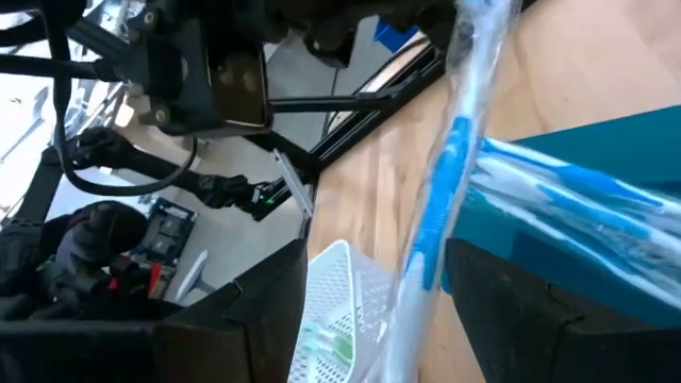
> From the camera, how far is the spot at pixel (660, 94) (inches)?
Around 10.1 inches.
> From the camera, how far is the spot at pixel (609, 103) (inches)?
Around 11.2 inches.
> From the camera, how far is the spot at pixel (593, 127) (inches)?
Around 8.5 inches.
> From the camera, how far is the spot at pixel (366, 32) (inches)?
Around 135.4 inches.
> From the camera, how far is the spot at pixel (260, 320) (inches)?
Around 2.6 inches.
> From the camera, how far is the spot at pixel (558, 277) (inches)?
Around 9.1 inches.
